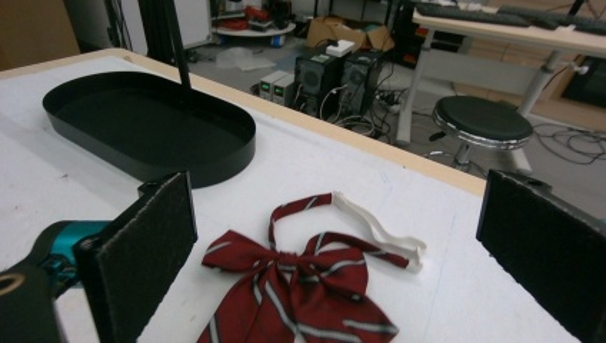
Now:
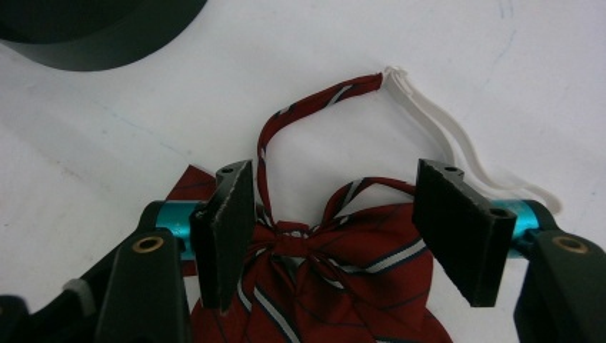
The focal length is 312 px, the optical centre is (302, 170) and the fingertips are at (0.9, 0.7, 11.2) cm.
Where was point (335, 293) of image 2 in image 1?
[313, 285]
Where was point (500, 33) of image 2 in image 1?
[385, 188]
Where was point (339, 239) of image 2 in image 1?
[315, 256]
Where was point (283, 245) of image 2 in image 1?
[284, 259]
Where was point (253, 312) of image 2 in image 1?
[263, 301]
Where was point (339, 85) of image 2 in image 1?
[311, 197]
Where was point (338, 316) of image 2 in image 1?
[316, 299]
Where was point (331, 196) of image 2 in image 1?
[309, 240]
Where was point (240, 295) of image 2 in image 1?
[255, 292]
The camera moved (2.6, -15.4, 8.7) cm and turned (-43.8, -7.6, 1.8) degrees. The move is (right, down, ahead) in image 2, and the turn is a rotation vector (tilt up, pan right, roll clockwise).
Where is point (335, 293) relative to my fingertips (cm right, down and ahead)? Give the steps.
In image 1: (313, 285)
Lens distortion: small
Corrected for the turn = (313, 285) rotated by (43.8, 7.6, -1.8) degrees = (358, 32)
Parallax in y = 32 - 293 = -261 px
Pixels from centre = 32 - 170 = -138 px
Depth = (focal length * move down - pixels from centre * move ahead) / parallax = (312 * (-15.4) - (-138) * 8.7) / (-261) = (-4804.8 - (-1200.6)) / (-261) = -3604.2 / (-261) = 13.8 cm
Right of the camera = (x - centre x) * depth / focal length = (335 - 302) * 13.8 / 312 = 1.5 cm
Down from the camera = (y - centre y) * depth / focal length = (293 - 170) * 13.8 / 312 = 5.4 cm
From the fingertips = (right, down, depth) - fingertips = (1.5, 5.4, 13.8) - (0.9, 0.7, 11.2) = (0.6, 4.7, 2.6) cm
Would closing now pinch that exact spot? no
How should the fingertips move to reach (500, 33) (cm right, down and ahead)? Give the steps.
In image 1: (385, 188)
Lens distortion: small
Corrected for the turn = (385, 188) rotated by (43.8, 7.6, -1.8) degrees = (465, -110)
Parallax in y = -110 - 33 = -143 px
Pixels from centre = -110 - 170 = -280 px
Depth = (focal length * move down - pixels from centre * move ahead) / parallax = (312 * (-15.4) - (-280) * 8.7) / (-143) = (-4804.8 - (-2436)) / (-143) = -2368.8 / (-143) = 16.6 cm
Right of the camera ~ 10.7 cm
Down from the camera ~ -7.4 cm
From the fingertips = (right, down, depth) - fingertips = (10.7, -7.4, 16.6) - (0.9, 0.7, 11.2) = (9.8, -8.1, 5.4) cm
Would closing now pinch that exact spot? no
